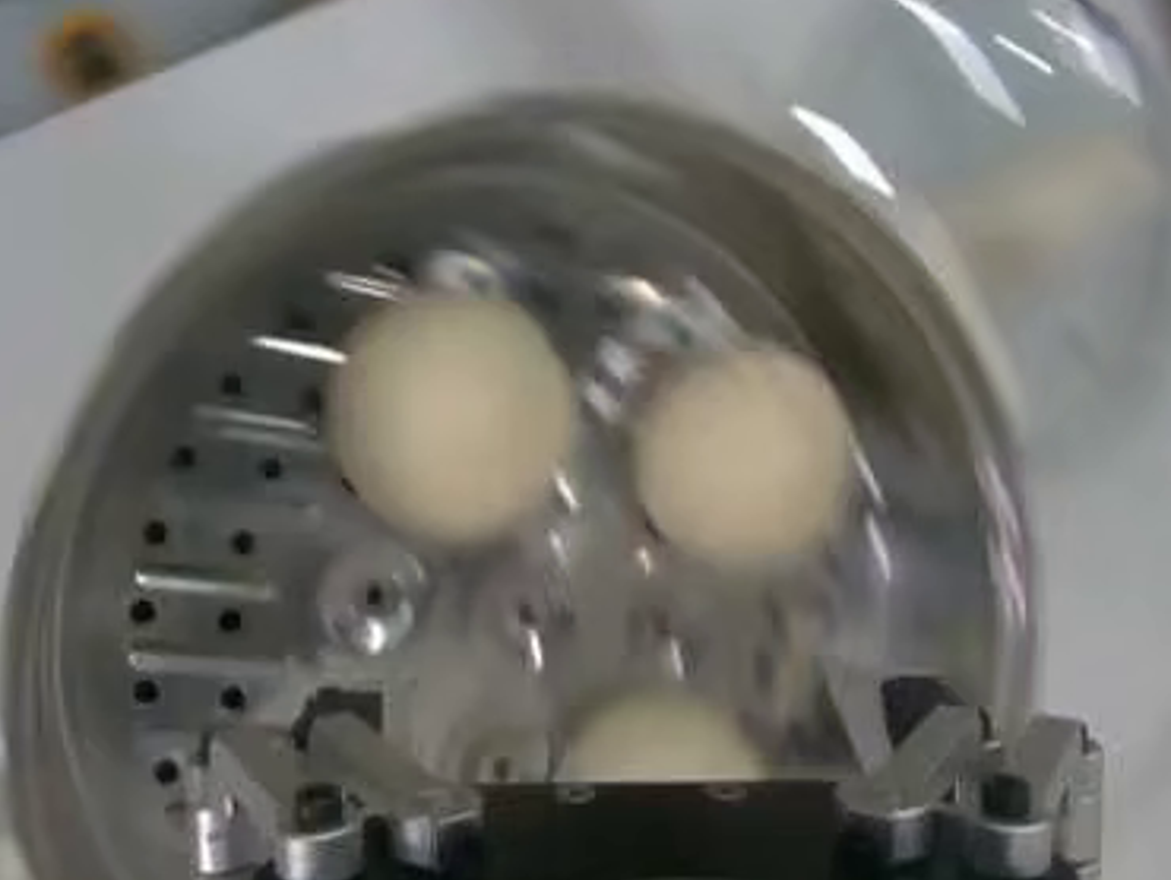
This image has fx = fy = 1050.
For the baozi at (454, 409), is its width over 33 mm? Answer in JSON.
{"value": true}
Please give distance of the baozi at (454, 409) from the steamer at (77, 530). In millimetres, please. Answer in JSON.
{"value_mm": 106}
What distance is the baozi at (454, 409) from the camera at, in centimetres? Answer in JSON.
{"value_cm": 29.2}
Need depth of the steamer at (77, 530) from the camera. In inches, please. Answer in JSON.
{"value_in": 11.0}
